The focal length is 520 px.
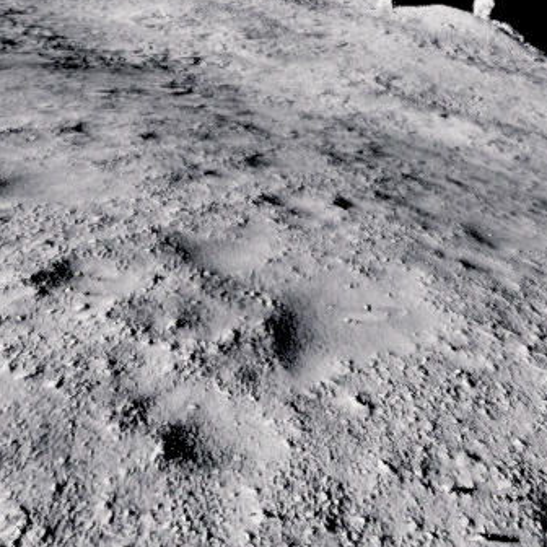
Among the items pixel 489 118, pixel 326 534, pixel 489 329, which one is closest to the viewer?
pixel 326 534

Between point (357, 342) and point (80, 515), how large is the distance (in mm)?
2163

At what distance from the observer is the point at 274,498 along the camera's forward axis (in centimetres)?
246

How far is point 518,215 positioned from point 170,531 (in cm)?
800

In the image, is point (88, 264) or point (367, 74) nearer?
point (88, 264)

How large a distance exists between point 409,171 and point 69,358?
342 inches

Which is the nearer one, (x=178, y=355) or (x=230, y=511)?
(x=230, y=511)

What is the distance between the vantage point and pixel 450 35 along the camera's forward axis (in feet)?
165

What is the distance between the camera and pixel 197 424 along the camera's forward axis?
2.95 metres

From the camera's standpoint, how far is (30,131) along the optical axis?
9010 millimetres

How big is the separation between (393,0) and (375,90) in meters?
51.0

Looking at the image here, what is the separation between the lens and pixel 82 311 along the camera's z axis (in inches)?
159

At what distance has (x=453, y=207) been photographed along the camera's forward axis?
325 inches

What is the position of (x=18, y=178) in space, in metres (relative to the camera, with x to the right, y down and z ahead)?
(-2.87, -1.05, 6.80)

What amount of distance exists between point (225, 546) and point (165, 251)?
3337 mm

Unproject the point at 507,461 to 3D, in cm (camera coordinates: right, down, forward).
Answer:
(133, 107, 271)

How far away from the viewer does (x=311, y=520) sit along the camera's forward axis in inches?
92.3

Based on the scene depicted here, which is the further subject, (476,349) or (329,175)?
(329,175)

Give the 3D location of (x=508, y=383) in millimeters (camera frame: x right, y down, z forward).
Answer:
(1680, 781, 3445)

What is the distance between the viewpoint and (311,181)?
8395 millimetres

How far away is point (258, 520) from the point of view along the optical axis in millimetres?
2347

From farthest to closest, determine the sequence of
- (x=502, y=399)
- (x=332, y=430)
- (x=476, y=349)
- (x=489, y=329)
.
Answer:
(x=489, y=329), (x=476, y=349), (x=502, y=399), (x=332, y=430)

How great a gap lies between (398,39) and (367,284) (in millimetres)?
45722
